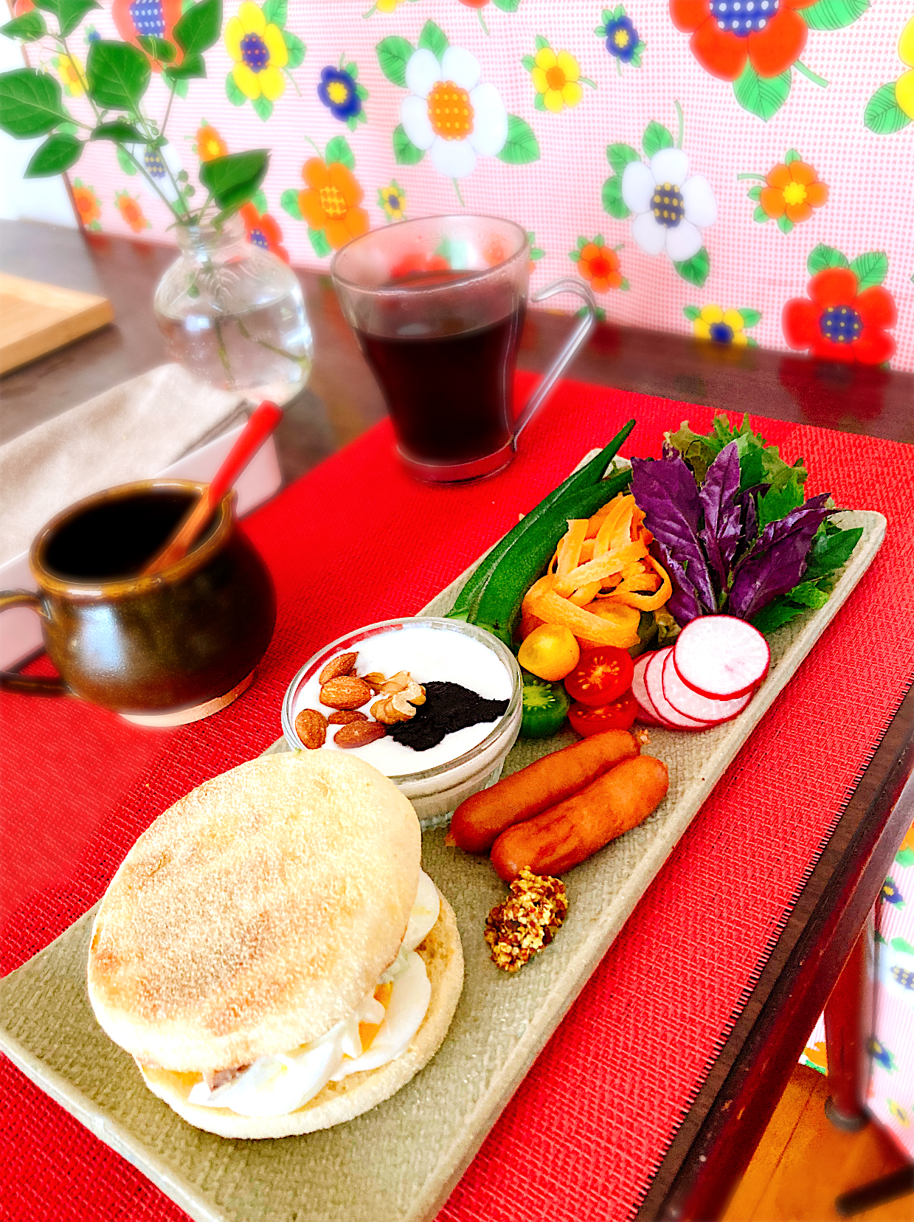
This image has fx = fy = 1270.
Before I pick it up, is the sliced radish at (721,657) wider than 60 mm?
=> no
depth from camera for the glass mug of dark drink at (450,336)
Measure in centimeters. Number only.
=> 50.1
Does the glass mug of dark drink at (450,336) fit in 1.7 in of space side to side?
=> no
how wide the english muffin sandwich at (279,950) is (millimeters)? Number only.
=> 99
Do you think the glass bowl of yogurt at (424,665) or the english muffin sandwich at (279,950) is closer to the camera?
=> english muffin sandwich
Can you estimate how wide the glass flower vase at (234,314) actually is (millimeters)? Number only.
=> 92
